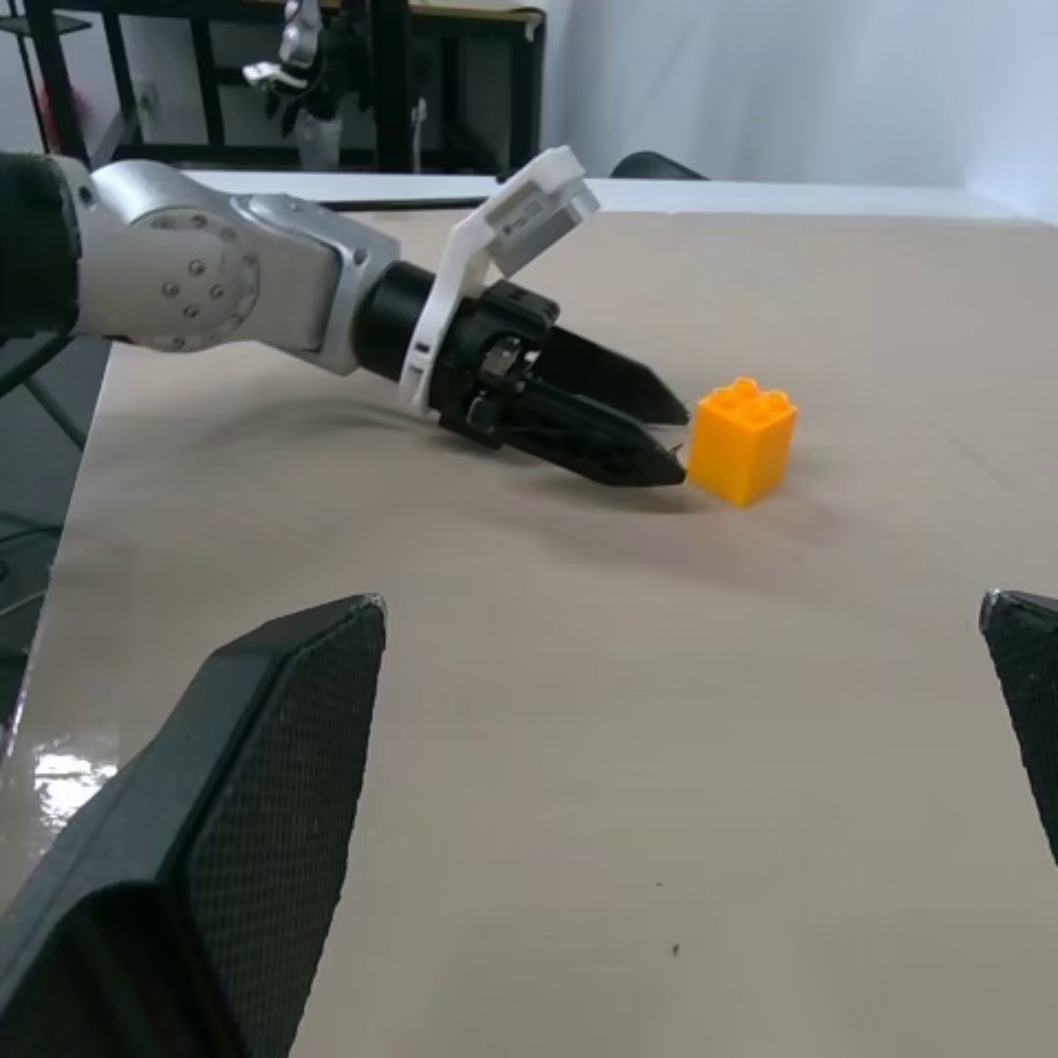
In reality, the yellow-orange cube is 4.5 cm wide.
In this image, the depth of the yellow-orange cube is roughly 34.9 cm.
